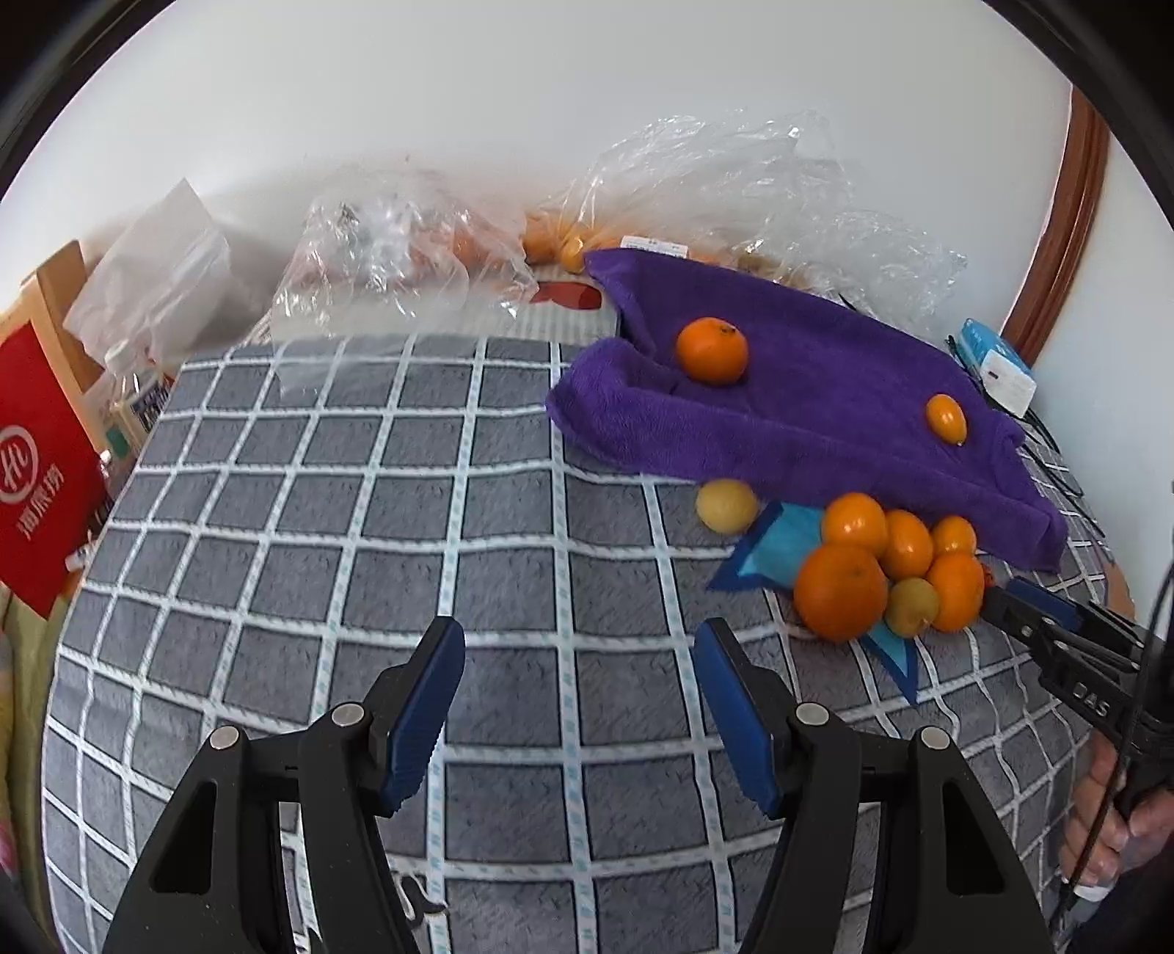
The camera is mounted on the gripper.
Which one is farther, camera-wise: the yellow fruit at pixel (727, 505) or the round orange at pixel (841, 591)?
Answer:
yellow fruit
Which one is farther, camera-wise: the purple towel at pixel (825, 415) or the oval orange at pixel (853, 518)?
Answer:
purple towel
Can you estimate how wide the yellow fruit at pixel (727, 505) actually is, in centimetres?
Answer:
2.7
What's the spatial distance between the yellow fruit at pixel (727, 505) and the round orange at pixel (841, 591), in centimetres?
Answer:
5.8
